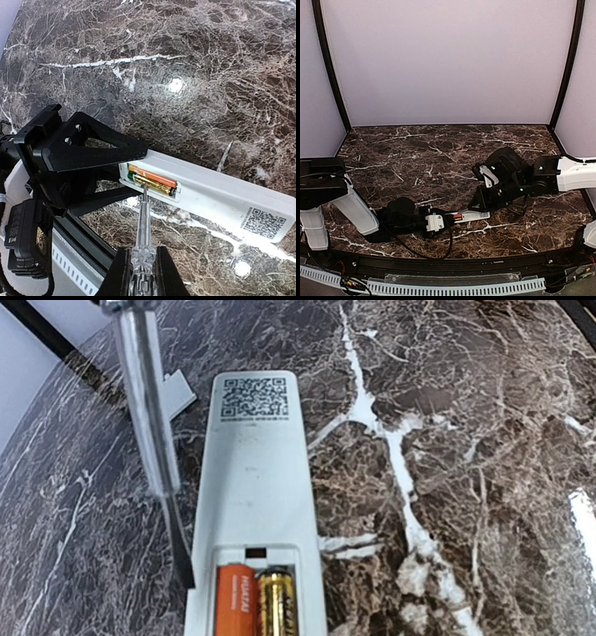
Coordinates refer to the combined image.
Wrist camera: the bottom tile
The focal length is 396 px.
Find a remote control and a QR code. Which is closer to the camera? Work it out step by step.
Remote control: at (258, 486), depth ≈ 12.1 cm
QR code: at (255, 397), depth ≈ 15.2 cm
Depths: 12.1 < 15.2
Closer: remote control
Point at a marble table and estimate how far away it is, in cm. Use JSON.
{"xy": [466, 429], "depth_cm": 13.7}
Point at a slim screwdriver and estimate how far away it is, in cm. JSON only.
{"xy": [146, 395], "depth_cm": 6.8}
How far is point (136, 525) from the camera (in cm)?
22.5
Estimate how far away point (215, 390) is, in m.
0.16
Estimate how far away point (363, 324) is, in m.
0.21
